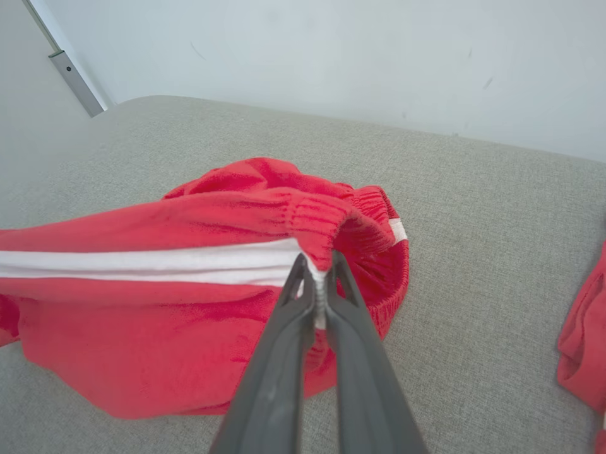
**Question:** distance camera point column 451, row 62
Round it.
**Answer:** The depth is 41 cm.

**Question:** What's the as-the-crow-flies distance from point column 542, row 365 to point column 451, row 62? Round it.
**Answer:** That's roughly 40 cm.

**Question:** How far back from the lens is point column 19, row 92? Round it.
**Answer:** 80 cm.

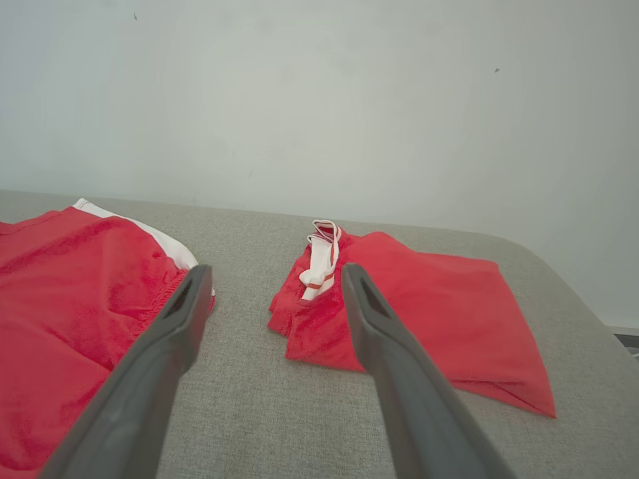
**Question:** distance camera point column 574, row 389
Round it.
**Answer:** The depth is 26 cm.

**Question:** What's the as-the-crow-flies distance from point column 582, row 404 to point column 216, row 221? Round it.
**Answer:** That's roughly 39 cm.

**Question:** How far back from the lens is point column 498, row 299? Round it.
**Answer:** 31 cm.

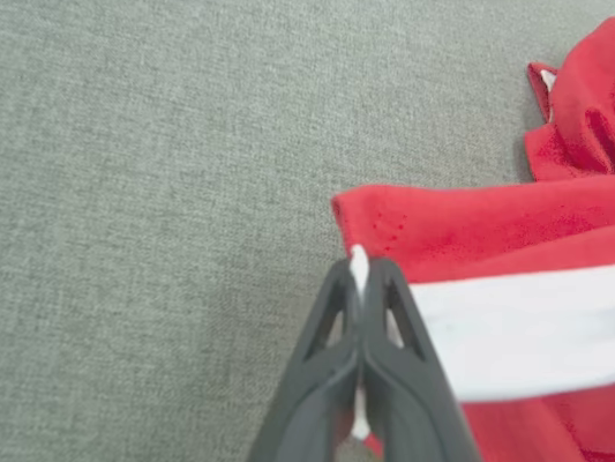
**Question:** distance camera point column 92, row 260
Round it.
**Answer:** The depth is 14 cm.

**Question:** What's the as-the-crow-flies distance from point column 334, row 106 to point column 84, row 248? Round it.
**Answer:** That's roughly 9 cm.

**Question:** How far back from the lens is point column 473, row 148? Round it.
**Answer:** 20 cm.

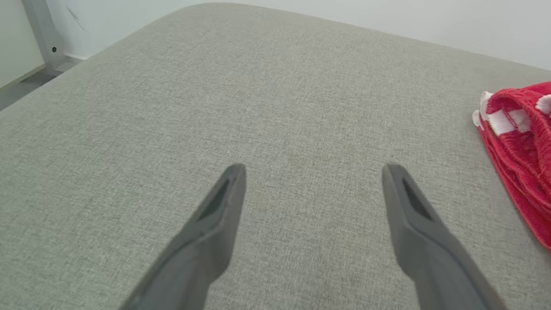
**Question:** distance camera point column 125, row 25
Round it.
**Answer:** The depth is 74 cm.

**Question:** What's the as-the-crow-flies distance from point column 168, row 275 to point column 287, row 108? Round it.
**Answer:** That's roughly 21 cm.

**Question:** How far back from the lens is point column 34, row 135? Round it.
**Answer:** 25 cm.

